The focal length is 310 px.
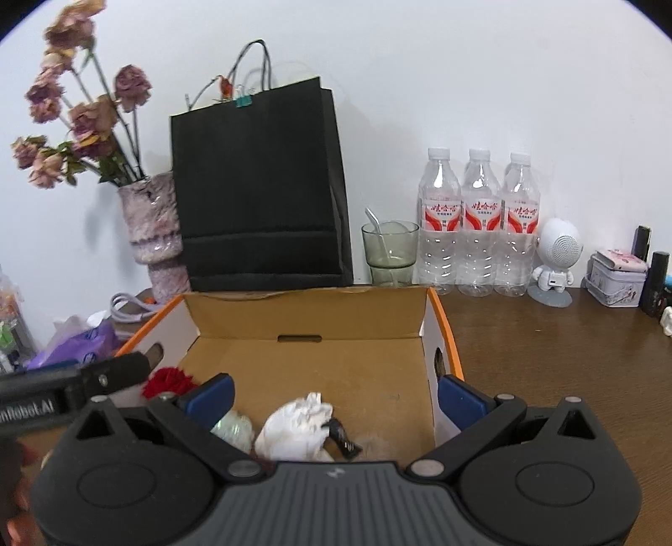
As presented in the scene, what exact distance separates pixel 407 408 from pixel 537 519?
255 millimetres

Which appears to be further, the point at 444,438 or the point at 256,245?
the point at 256,245

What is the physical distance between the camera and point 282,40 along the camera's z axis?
0.363 meters

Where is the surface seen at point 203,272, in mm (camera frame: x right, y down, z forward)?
(-212, -48, 460)

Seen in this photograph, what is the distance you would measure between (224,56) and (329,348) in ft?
1.680

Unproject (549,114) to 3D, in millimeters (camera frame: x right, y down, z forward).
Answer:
(331, -294, 338)

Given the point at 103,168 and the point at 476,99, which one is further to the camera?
the point at 103,168

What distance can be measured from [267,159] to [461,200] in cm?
27.2

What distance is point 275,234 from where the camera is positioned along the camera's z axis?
41.2cm

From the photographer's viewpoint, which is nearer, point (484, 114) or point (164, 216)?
point (484, 114)

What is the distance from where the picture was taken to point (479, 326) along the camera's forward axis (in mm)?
389

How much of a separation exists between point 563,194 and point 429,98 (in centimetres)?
26.7

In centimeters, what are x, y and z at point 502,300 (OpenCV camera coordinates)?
(25.7, -0.4, 44.1)

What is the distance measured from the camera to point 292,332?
0.394 m

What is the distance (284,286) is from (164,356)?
194 millimetres

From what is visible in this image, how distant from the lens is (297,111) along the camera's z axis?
1.080ft

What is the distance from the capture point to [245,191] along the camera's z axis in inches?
15.60

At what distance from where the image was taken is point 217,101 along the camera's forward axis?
1.360 feet

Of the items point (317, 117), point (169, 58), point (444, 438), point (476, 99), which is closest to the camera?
point (444, 438)

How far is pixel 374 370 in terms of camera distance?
1.095 feet

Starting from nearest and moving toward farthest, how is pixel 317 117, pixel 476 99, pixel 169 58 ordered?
pixel 317 117
pixel 476 99
pixel 169 58

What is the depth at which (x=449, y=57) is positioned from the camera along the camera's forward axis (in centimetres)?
33.6

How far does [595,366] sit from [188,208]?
0.597 meters
